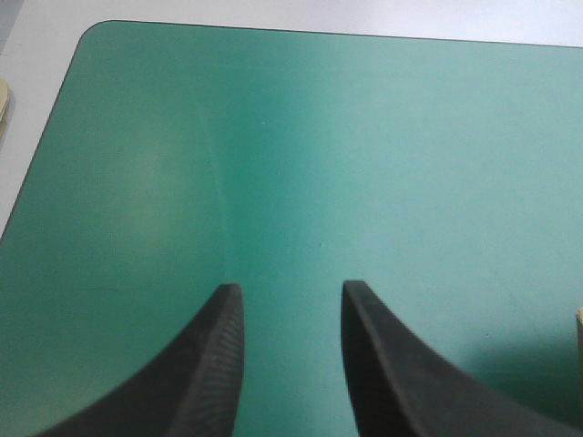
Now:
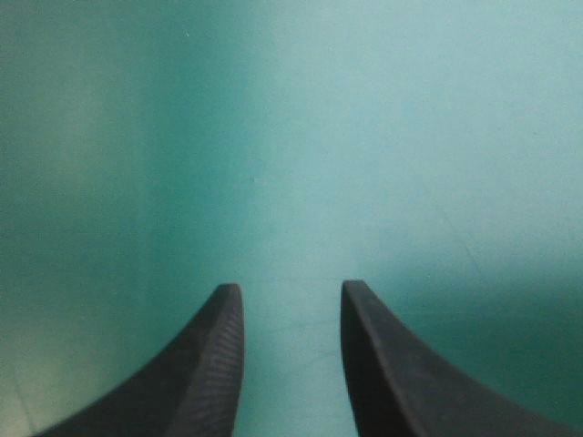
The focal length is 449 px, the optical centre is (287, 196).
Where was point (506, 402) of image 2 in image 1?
on the gripper
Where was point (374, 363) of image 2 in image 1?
on the gripper
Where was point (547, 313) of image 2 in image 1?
out of view
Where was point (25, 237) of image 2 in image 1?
[134, 292]
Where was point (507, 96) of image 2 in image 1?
[556, 166]
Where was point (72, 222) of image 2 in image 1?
[171, 280]
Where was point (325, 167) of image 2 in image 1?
[385, 233]
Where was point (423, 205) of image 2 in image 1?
[478, 268]
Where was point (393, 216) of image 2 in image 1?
[450, 278]
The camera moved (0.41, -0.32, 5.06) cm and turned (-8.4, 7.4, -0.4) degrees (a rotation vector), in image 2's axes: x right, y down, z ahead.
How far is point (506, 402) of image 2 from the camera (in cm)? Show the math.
Same point in image 1: it moves with the camera, so can't triangulate
Depth by eye ≈ 6.5 cm
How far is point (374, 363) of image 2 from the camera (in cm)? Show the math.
Same point in image 1: it moves with the camera, so can't triangulate
Depth by eye ≈ 8.2 cm
